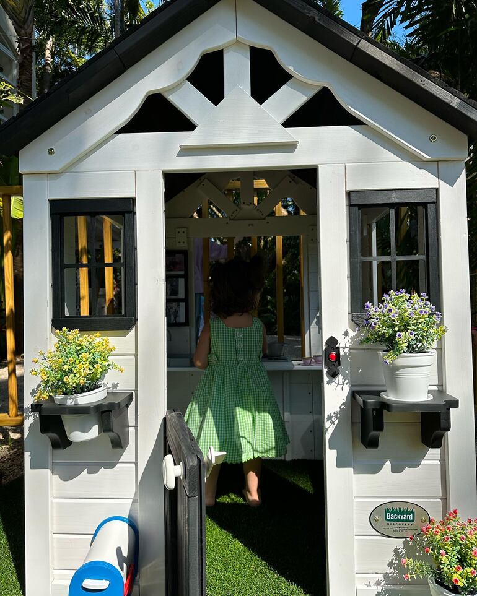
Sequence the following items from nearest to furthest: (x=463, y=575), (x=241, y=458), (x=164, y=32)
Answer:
(x=463, y=575) → (x=164, y=32) → (x=241, y=458)

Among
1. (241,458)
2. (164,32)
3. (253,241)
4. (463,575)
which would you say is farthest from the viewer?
(253,241)

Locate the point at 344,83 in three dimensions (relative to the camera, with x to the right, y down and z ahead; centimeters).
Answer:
(57, -115, 254)

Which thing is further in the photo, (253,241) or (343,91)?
(253,241)

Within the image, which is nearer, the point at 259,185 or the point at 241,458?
the point at 241,458

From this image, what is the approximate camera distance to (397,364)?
231cm

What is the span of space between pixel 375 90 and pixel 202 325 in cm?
376

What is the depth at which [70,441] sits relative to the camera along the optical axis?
8.69 ft

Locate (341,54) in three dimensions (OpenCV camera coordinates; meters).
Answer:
(0.54, -1.28, 2.50)

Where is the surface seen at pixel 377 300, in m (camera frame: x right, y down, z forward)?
(1.19, 0.02, 4.07)

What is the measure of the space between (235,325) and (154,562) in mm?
1629

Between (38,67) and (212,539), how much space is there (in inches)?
591

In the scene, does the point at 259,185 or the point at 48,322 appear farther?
the point at 259,185

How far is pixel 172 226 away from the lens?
485cm

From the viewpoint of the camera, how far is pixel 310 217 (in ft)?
15.4

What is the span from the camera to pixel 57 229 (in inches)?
106

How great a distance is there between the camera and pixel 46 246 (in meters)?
2.67

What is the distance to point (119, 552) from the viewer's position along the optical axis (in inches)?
94.6

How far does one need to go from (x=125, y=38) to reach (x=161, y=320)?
1493 millimetres

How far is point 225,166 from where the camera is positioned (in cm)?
261

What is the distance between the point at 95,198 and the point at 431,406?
6.80ft

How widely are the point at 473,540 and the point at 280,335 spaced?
10.4ft

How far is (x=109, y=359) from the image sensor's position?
2.67 m
